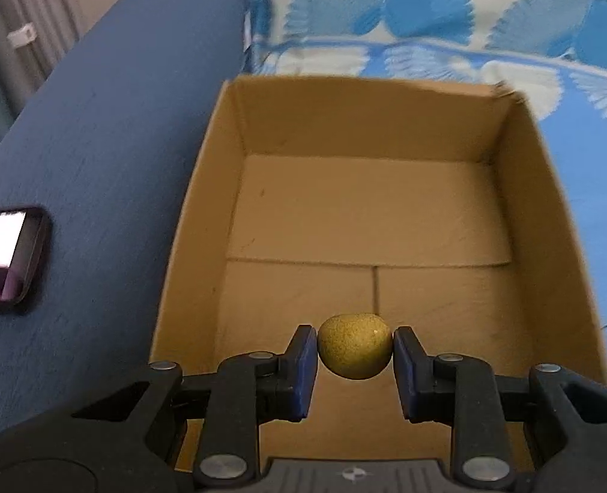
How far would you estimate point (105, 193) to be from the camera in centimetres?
32.4

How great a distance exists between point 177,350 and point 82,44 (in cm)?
36.4

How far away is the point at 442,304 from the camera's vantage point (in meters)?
0.373

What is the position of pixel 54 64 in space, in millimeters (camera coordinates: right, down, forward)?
(-512, -353, 743)

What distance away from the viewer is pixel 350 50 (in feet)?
1.992

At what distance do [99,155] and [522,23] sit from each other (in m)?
0.577

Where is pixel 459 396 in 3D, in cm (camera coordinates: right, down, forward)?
(3.1, 3.1, 8.4)

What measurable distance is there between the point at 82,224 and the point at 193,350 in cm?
12.3

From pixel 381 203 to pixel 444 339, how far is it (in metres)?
0.151

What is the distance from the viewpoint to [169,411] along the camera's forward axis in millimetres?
85

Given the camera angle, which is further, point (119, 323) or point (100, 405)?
point (119, 323)

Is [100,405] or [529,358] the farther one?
[529,358]

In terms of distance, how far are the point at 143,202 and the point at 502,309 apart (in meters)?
0.319

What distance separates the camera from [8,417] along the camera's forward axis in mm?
220

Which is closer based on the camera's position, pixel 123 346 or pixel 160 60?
pixel 123 346

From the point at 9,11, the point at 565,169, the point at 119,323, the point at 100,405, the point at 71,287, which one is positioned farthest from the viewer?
the point at 9,11

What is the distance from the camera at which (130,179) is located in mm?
343

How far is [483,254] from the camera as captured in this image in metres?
0.394

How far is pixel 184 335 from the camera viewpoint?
0.303 meters

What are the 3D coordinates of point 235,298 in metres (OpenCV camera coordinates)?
(-0.061, 0.045, 0.389)

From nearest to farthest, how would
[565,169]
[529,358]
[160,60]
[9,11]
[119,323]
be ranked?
[119,323], [529,358], [160,60], [565,169], [9,11]

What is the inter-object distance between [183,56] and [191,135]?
0.321 feet

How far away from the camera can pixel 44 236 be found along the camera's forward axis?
26.6 cm
